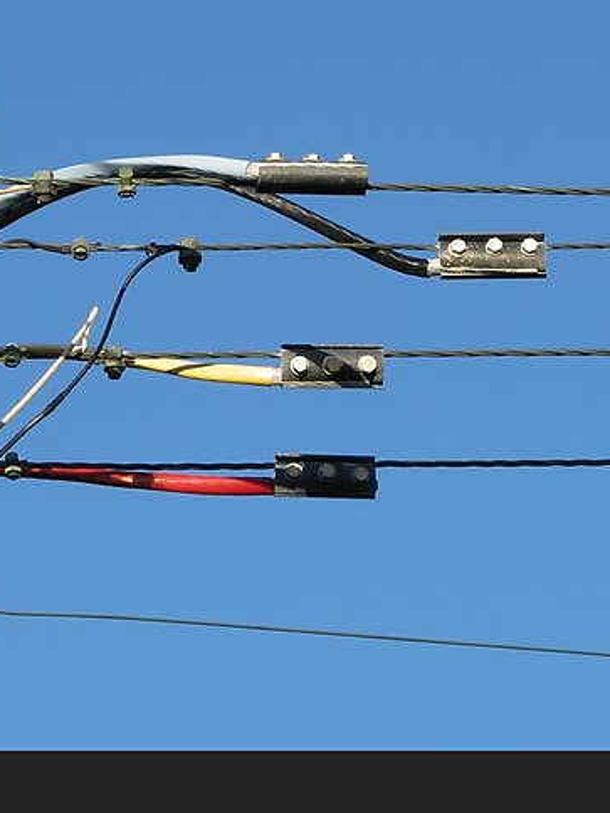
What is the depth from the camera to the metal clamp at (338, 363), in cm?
1191.4
